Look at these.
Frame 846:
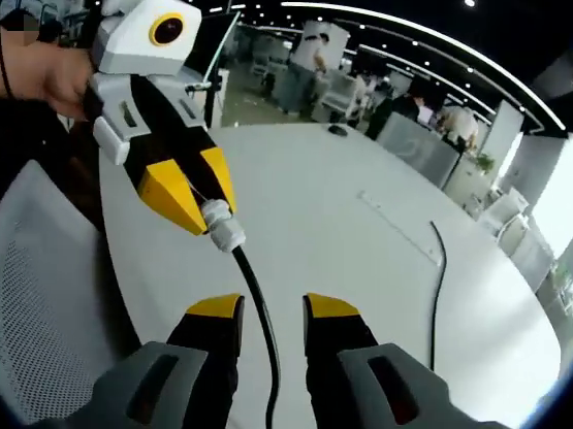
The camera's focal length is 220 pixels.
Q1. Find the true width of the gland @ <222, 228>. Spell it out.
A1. two centimetres

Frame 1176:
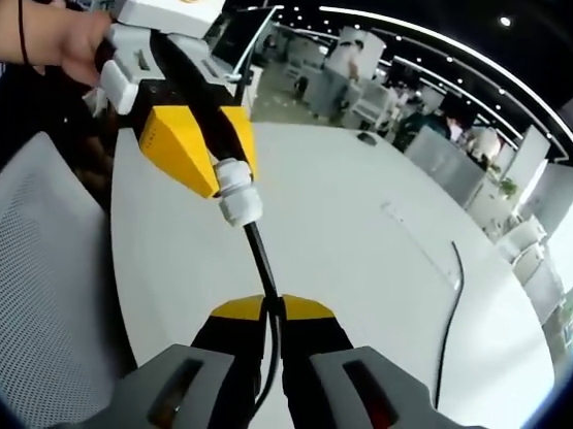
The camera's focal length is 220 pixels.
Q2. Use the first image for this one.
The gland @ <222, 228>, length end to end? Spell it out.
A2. three centimetres

